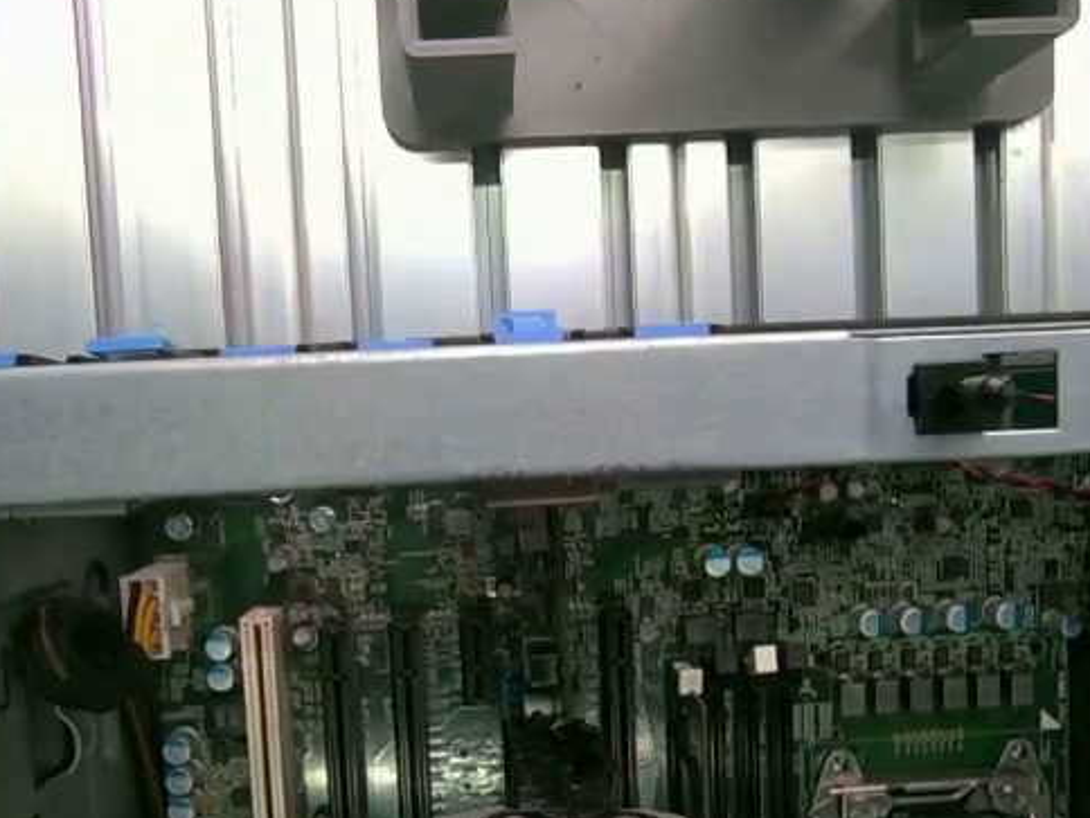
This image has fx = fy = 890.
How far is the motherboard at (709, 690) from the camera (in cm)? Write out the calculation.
Actual span ≈ 27.4 cm
Edges: (161, 690), (1066, 690)
Apparent span = 1066 - 161 = 905 px
Depth = focal length * actual span / apparent span = 890 * 27.4 / 905 = 26.9 cm
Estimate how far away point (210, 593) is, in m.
0.259
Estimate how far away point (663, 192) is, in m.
0.276
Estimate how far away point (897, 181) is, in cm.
27.8
